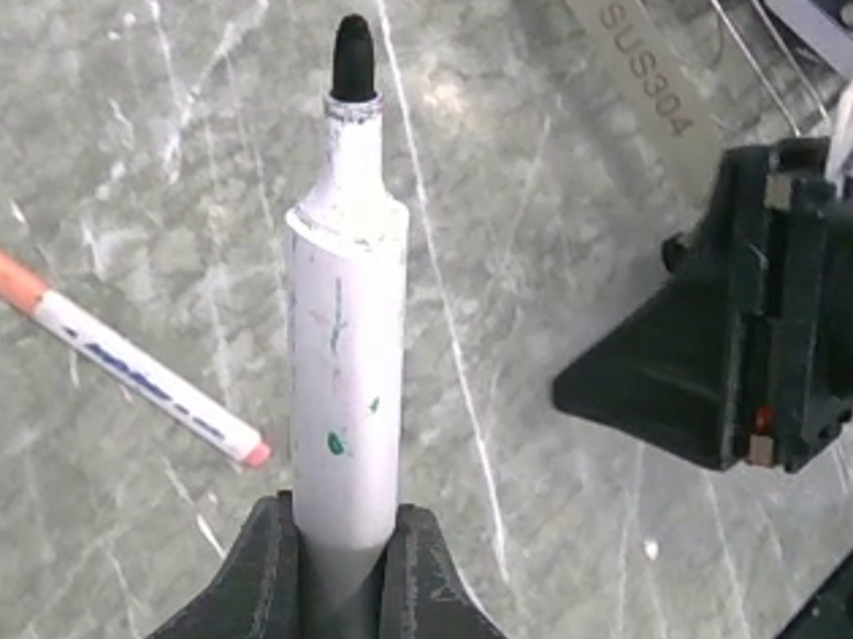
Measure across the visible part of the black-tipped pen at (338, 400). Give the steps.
Actual size ~ 1.2 cm
Endpoints: (291, 400), (402, 400)
Size in pixels = 402 - 291 = 111 px
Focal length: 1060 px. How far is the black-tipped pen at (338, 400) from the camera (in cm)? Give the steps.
Distance from the camera = focal length * actual size / size in pixels = 1060 * 1.2 / 111 = 11.5 cm
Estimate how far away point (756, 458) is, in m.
0.334
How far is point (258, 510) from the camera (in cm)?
13.8
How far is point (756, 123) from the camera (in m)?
0.576
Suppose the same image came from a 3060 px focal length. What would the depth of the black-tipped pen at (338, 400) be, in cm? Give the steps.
Distance from the camera = focal length * actual size / size in pixels = 3060 * 1.2 / 111 = 33.1 cm
